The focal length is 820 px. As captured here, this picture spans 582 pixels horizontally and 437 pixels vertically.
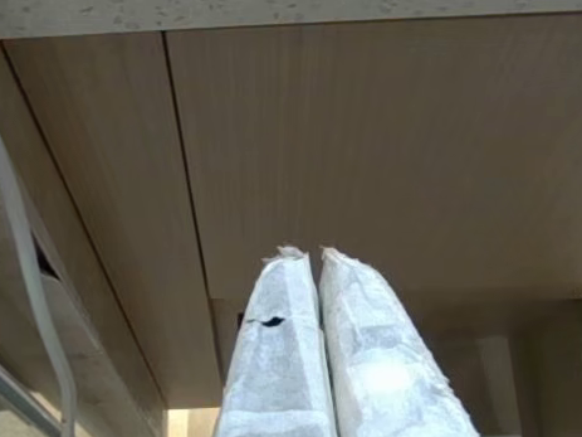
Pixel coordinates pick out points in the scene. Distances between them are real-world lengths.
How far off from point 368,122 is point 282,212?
8.8cm

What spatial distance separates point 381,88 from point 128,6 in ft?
0.41

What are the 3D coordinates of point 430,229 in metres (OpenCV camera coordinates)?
(0.074, 0.008, 0.457)

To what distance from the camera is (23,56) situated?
29.7cm

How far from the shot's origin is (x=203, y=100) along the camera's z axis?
32.9 cm

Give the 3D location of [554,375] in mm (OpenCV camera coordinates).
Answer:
(223, 136, 696)

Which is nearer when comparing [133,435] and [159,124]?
[159,124]

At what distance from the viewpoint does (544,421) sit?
720 millimetres

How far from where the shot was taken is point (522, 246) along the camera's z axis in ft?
1.60

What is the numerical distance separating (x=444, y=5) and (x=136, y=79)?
12.3 cm

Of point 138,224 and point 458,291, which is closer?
point 138,224

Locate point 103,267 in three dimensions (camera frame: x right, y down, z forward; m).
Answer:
(-0.113, 0.030, 0.470)

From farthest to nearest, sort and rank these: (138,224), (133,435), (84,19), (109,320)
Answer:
(133,435) > (109,320) > (138,224) > (84,19)

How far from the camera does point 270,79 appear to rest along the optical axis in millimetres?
321

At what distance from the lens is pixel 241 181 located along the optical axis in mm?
393

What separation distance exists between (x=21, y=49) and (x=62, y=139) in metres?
0.06

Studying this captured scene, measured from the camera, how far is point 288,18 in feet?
0.82

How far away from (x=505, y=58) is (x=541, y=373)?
47.5 centimetres

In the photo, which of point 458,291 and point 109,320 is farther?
point 458,291

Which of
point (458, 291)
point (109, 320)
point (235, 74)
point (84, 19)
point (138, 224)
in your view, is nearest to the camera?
point (84, 19)

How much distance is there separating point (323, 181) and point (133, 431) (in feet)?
1.16

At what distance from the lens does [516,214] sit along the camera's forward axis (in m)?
0.45

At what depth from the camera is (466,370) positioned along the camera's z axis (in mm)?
772
